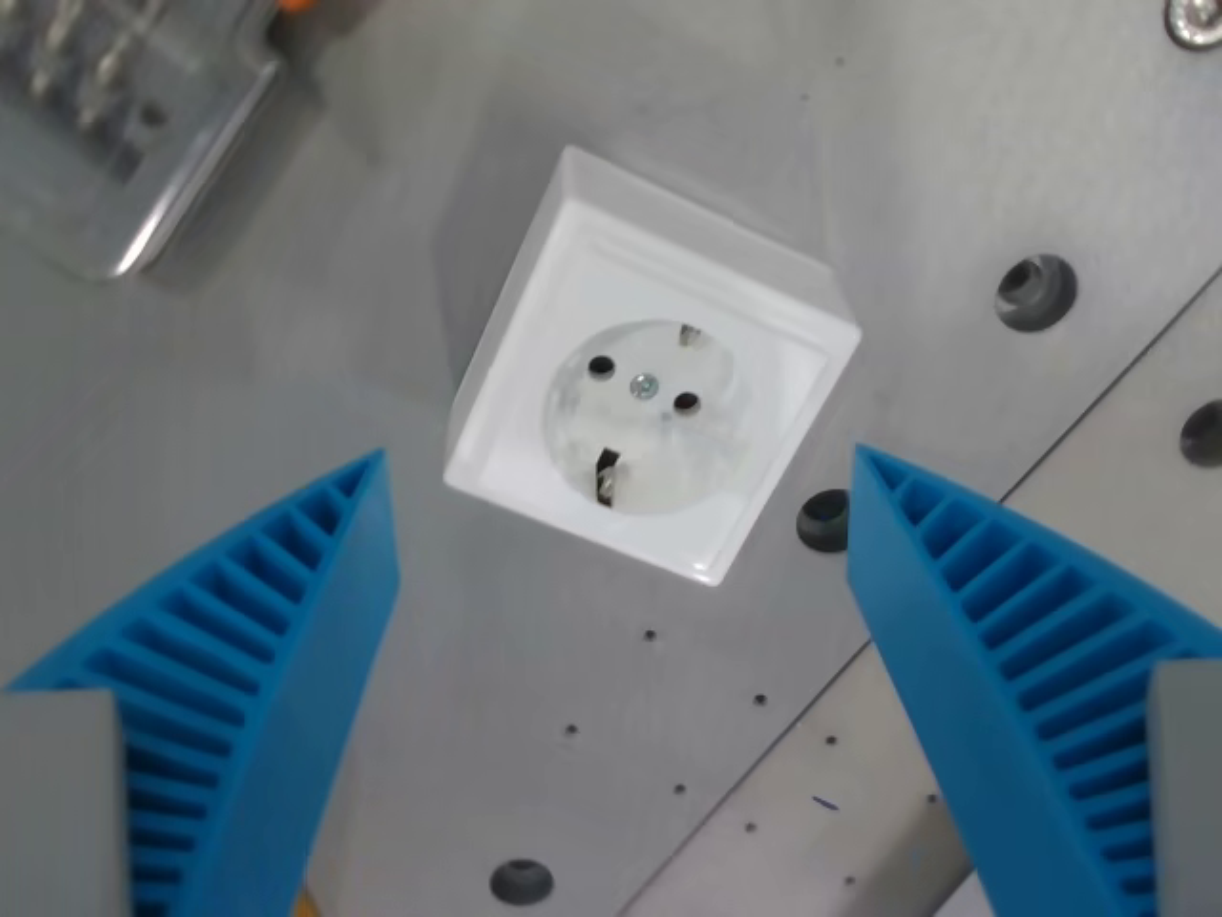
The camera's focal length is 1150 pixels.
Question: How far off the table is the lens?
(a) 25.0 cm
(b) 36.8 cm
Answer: (a)

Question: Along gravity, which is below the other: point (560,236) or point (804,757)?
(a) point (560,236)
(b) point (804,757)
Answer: (b)

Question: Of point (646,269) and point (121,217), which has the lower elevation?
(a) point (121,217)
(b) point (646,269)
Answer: (a)

